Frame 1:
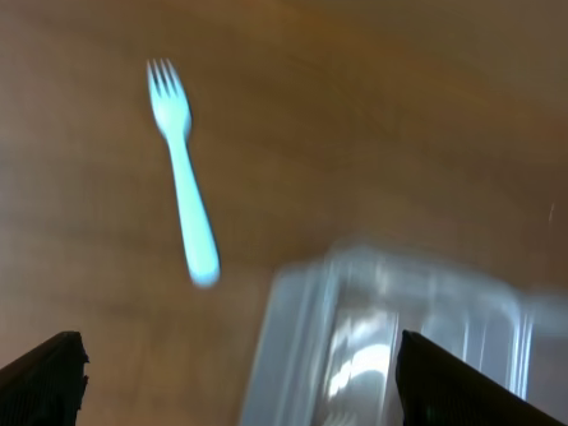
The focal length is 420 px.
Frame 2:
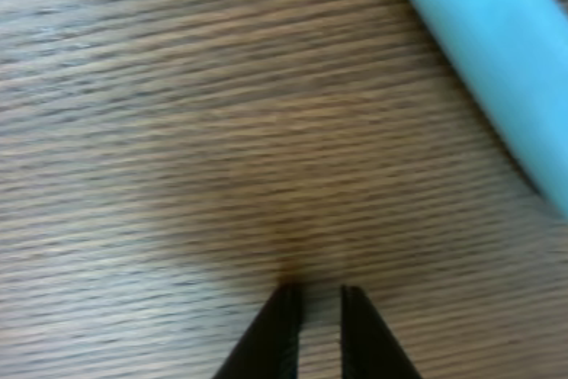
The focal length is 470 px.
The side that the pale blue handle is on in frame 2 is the right.
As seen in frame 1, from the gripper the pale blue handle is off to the left.
